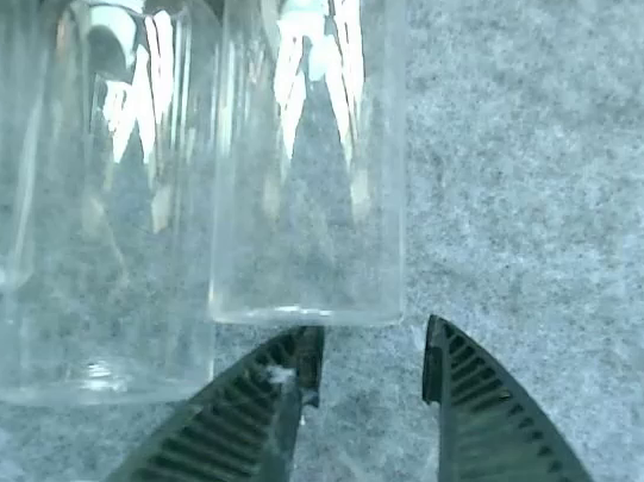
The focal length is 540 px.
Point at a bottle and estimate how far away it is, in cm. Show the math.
Position in the image: (108, 324)
Edge pixels: (21, 175), (212, 178)
Apparent size = sqrt((212 - 21)**2 + (178 - 175)**2) = 191 px
Actual size ~ 4.9 cm
Distance from the camera = focal length * actual size / apparent size = 540 * 4.9 / 191 = 13.9 cm
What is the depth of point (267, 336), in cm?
13.6
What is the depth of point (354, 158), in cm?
14.2
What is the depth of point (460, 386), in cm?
10.0
